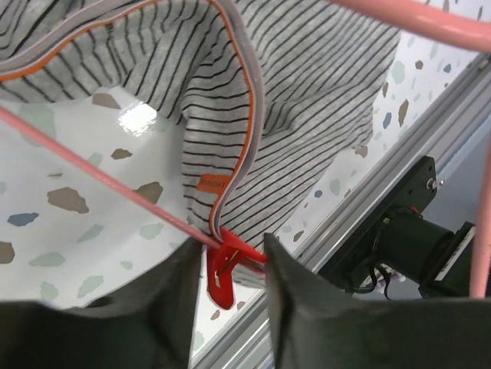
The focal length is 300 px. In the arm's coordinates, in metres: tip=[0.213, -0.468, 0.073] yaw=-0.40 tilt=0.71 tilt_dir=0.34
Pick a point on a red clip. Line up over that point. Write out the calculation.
Red clip: pixel (222, 260)
Spot straight below the gripper: (233, 236)
Gap right in the picture ≈ -0.008 m
Gap up in the picture ≈ -0.009 m
Picture right, in the arm's axes = (cos(yaw), sin(yaw)) = (cos(-0.40), sin(-0.40)) = (0.921, -0.389)
Picture up, in the arm's axes = (-sin(yaw), cos(yaw)) = (0.389, 0.921)
Move = gap right · picture right + gap up · picture up = -0.008 · (0.921, -0.389) + (-0.009) · (0.389, 0.921) = (-0.011, -0.005) m
New position = tip + move = (0.213, -0.468) + (-0.011, -0.005) = (0.202, -0.473) m
Length of the move = √((-0.011)² + (-0.005)²) = 0.012 m
Lined up before moving (within 0.02 m)? 0.012 < 0.02, so yes
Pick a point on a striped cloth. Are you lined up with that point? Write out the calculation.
Striped cloth: pixel (323, 57)
Spot straight below the gripper: (233, 236)
Gap right in the picture ≈ 0.086 m
Gap up in the picture ≈ 0.083 m
Picture right, in the arm's axes = (cos(yaw), sin(yaw)) = (cos(-0.40), sin(-0.40)) = (0.921, -0.389)
Picture up, in the arm's axes = (-sin(yaw), cos(yaw)) = (0.389, 0.921)
Move = gap right · picture right + gap up · picture up = 0.086 · (0.921, -0.389) + 0.083 · (0.389, 0.921) = (0.111, 0.043) m
New position = tip + move = (0.213, -0.468) + (0.111, 0.043) = (0.324, -0.425) m
Length of the move = √(0.111² + 0.043²) = 0.119 m
Lined up (within 0.02 m)? 0.119 ≥ 0.02, so no
